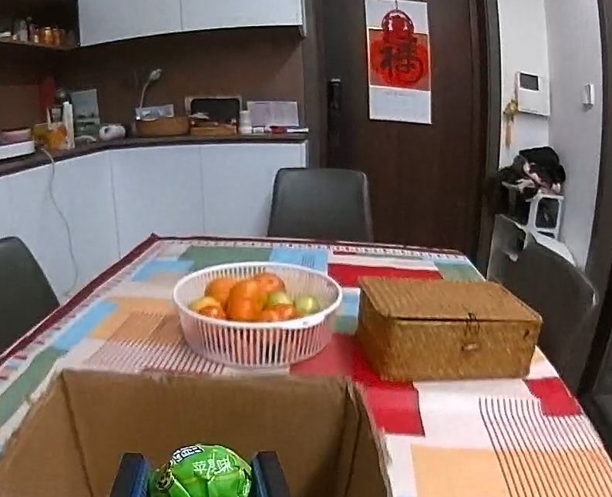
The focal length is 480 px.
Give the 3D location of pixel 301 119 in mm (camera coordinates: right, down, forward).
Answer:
(-1, -631, 2283)

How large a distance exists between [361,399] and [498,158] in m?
2.299

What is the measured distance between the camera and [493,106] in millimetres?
2250

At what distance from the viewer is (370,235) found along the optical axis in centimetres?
184.7

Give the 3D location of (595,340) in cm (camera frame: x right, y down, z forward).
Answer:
(132.6, 32.6, 183.1)

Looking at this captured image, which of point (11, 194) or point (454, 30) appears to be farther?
point (454, 30)

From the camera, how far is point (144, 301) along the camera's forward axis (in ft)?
2.821

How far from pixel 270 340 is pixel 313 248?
624 mm

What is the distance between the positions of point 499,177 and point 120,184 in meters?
1.866

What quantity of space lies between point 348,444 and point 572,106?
7.269 ft

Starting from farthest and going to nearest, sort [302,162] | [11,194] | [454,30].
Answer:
[454,30]
[302,162]
[11,194]

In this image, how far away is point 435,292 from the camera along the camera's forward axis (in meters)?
0.708

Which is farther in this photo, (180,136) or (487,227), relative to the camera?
(487,227)

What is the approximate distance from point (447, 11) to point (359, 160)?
3.299 ft

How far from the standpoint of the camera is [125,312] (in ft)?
2.652

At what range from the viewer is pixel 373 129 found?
97.88 inches

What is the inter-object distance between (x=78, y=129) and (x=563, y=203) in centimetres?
240.5

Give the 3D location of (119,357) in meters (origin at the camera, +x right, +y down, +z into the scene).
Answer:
(-0.273, 0.158, 0.646)

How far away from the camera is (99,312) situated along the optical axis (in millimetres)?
797

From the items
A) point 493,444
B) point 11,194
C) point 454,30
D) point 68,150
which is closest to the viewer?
point 493,444

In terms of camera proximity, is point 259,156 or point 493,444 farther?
point 259,156

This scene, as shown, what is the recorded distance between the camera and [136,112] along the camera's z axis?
2.195 m

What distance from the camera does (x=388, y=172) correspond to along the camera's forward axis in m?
2.549
